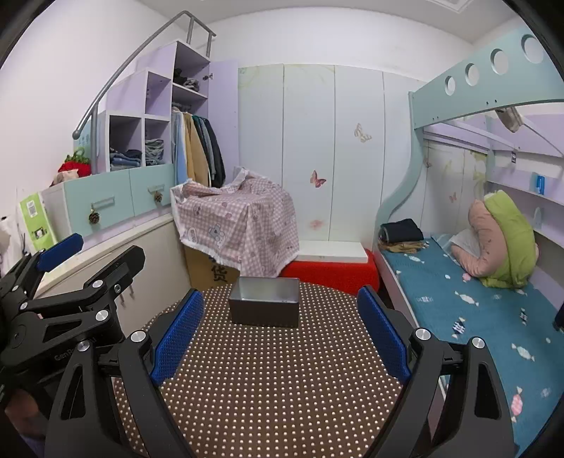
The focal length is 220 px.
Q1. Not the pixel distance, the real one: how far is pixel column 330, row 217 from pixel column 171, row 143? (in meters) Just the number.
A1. 1.31

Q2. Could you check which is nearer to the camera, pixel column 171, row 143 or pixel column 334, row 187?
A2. pixel column 171, row 143

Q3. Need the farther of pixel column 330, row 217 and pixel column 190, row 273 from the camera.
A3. pixel column 330, row 217

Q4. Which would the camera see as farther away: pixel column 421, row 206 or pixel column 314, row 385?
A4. pixel column 421, row 206

